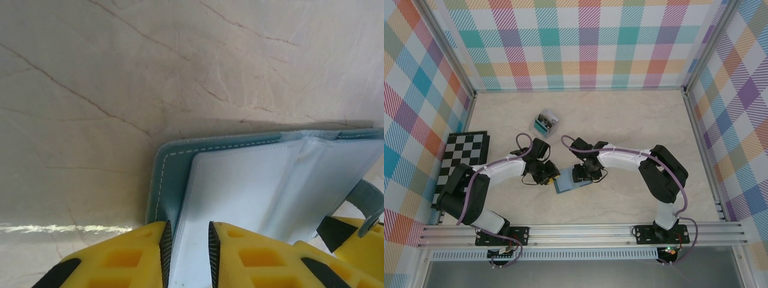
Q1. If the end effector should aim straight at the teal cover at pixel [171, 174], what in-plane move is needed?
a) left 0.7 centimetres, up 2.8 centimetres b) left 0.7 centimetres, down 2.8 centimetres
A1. a

